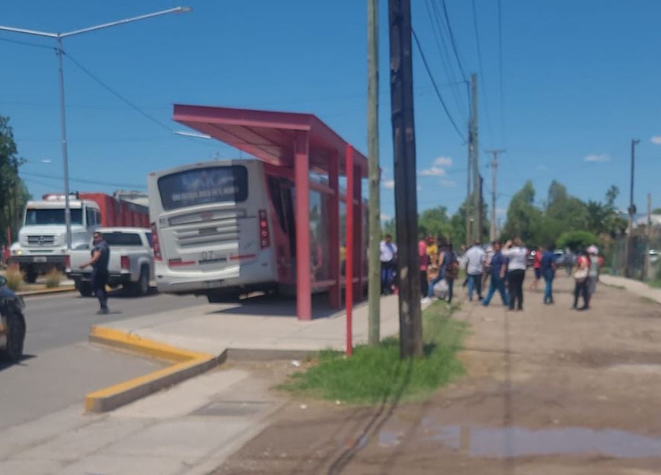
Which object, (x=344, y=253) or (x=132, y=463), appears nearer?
(x=132, y=463)

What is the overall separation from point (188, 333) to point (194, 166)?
3477mm

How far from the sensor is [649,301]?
69.9ft

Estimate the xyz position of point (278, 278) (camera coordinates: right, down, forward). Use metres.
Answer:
(-0.96, 0.77, 13.97)

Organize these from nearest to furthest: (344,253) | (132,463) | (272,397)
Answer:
1. (132,463)
2. (272,397)
3. (344,253)

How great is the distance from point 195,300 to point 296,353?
11352mm

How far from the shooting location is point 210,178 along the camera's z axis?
1362 cm

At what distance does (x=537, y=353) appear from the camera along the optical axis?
10.5 m

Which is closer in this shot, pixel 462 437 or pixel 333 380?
pixel 462 437

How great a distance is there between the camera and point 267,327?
40.4 feet

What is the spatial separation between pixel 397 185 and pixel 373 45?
229 cm

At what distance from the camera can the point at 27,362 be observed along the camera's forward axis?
10.1m

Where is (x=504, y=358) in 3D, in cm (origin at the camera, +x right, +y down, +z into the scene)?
(234, 163, 1013)

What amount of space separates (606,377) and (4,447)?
6609 mm

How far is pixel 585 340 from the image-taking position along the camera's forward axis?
39.0 ft

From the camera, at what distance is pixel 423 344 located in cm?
1020

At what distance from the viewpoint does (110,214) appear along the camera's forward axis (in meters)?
28.4

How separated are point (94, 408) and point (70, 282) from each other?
23139mm

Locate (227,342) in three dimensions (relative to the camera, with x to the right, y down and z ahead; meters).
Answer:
(-1.47, 1.50, 10.69)

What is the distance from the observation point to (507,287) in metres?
17.6

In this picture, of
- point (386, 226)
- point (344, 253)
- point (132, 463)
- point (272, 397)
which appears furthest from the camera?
point (386, 226)

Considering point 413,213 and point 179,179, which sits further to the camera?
point 179,179

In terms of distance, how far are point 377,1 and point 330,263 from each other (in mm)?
5922
